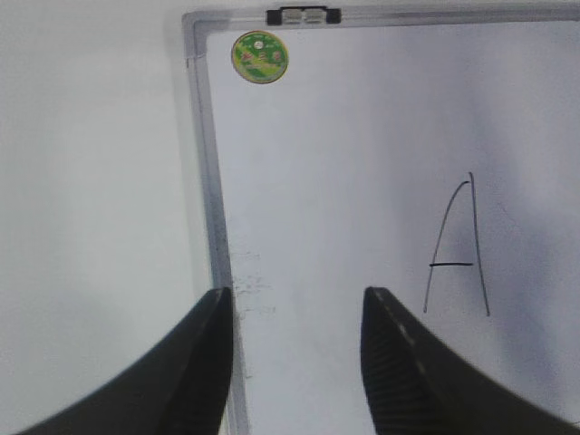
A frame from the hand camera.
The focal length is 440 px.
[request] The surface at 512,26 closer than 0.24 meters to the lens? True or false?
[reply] false
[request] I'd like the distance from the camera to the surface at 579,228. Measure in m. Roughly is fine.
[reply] 0.45 meters
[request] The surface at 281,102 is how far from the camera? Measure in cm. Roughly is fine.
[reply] 41 centimeters
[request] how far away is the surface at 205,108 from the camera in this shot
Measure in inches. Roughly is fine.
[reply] 16 inches
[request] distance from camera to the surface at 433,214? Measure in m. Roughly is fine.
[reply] 0.42 meters
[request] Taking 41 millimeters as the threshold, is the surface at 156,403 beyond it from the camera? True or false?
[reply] true
